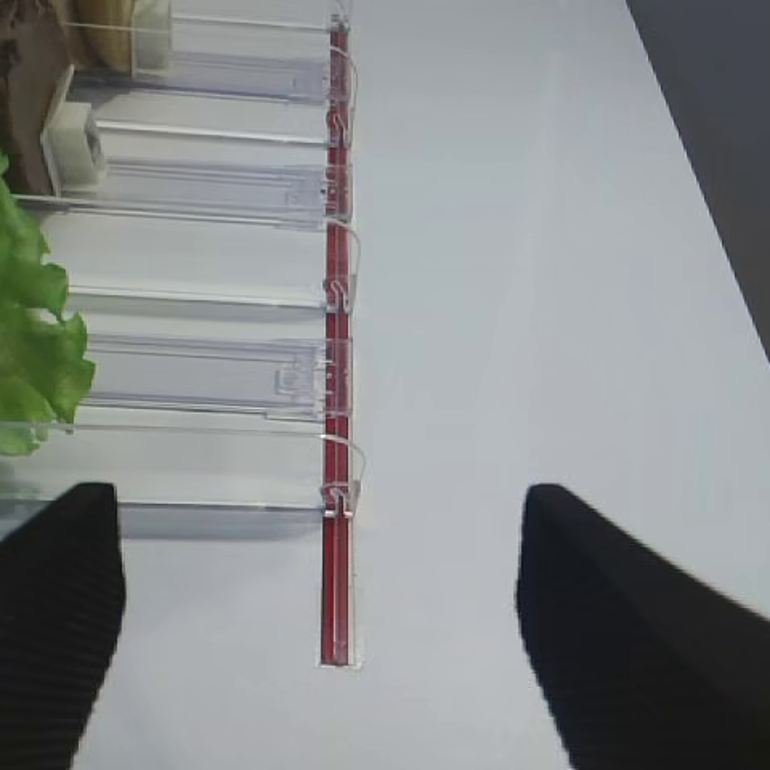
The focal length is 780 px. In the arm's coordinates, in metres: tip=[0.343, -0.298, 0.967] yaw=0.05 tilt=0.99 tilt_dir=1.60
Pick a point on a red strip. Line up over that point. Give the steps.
Red strip: at (336, 482)
Where the gripper would land: (308, 730)
Gap right in the image ≈ 0.010 m
Gap up in the image ≈ 0.092 m
Image right, in the arm's axes = (cos(yaw), sin(yaw)) = (cos(0.05), sin(0.05)) = (0.999, 0.050)
Image up, in the arm's axes = (-sin(yaw), cos(yaw)) = (-0.050, 0.999)
Move = gap right × image right + gap up × image up = 0.010 × (0.999, 0.050) + 0.092 × (-0.050, 0.999) = (0.005, 0.092) m
Target = tip + move = (0.343, -0.298) + (0.005, 0.092) = (0.348, -0.206) m
Length of the move = √(0.005² + 0.092²) = 0.092 m
Lined up to begin with (within 0.02 m)? 0.092 ≥ 0.02, so no
